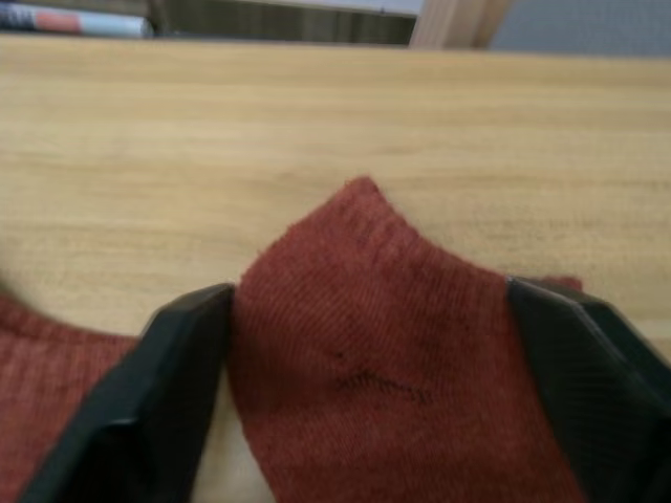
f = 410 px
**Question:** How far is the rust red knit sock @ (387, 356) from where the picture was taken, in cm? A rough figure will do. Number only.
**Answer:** 9

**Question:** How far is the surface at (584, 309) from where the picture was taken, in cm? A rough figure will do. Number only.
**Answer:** 7

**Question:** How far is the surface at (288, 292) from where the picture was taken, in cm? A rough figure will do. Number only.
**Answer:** 10

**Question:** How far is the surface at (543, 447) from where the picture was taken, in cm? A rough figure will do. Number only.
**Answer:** 8

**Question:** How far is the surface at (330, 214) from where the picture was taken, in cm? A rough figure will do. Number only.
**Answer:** 11

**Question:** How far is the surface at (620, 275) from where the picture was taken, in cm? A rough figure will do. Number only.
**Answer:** 12

